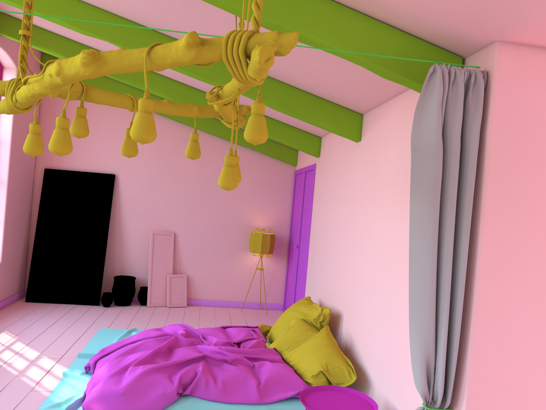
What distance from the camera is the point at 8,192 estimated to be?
704 centimetres

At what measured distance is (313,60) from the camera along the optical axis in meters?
3.99

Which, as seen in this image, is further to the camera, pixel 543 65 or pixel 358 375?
pixel 358 375

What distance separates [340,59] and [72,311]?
5.78m

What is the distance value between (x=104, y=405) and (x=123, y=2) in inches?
136

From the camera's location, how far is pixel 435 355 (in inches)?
110

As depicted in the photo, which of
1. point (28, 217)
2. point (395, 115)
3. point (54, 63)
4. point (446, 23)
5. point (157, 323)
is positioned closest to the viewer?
point (54, 63)

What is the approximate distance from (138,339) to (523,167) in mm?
3995

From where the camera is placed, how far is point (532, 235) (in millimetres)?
2760

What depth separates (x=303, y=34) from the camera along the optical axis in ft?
9.46

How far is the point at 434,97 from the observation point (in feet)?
9.00

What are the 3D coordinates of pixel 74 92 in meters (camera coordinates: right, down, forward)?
(-1.12, -0.66, 2.65)

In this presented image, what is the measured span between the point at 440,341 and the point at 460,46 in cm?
179

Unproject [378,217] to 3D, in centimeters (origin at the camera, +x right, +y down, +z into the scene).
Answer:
(97, 6, 432)

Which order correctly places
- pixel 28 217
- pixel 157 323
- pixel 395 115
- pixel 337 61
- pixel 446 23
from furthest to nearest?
pixel 28 217 > pixel 157 323 > pixel 395 115 > pixel 337 61 > pixel 446 23

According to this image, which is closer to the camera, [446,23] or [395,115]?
[446,23]

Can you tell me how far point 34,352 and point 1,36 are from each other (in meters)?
4.21

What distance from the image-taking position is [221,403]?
13.1 feet

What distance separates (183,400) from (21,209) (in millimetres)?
5173

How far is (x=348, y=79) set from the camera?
4.14m

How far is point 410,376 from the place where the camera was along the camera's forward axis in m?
3.43

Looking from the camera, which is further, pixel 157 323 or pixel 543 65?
pixel 157 323

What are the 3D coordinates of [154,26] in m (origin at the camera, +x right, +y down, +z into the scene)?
(-1.15, -1.78, 4.60)
